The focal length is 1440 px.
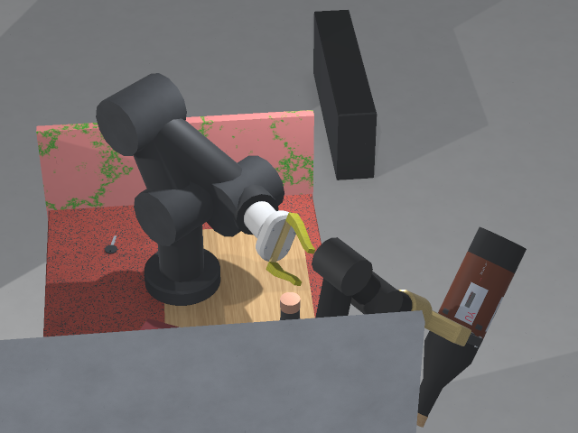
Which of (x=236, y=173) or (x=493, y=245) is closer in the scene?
(x=493, y=245)

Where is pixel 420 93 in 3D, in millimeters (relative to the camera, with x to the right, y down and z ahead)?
(425, -399, 4669)

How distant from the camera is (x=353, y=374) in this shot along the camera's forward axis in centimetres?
174.6

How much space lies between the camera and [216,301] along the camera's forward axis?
259.7 centimetres

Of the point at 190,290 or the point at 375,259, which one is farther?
the point at 375,259

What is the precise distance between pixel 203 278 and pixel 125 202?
37.3cm

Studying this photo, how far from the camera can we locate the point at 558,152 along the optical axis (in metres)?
4.42

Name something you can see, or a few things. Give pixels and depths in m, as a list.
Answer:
- bottle [468,311]: 2.077 m

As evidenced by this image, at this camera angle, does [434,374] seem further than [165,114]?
No

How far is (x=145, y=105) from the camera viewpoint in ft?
7.94

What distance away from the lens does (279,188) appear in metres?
2.54

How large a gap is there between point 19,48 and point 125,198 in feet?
7.05

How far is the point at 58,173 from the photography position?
2832 millimetres

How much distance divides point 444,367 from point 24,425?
64.5 centimetres

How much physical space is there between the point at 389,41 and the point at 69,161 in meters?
2.29

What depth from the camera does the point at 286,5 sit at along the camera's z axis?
5.11 m

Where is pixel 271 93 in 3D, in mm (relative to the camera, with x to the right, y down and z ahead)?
(-57, -399, 4668)

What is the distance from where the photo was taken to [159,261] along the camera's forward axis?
2.60m
